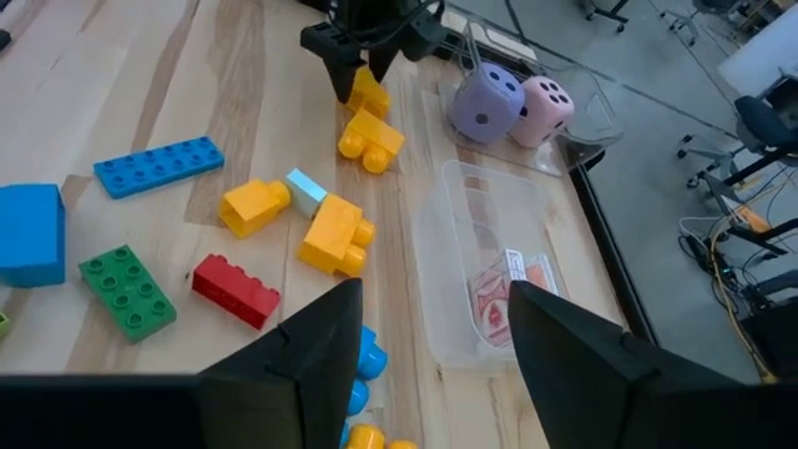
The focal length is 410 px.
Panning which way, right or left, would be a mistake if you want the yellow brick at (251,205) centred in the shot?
right

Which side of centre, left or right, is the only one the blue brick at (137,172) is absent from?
right

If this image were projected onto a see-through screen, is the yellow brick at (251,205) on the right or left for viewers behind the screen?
right

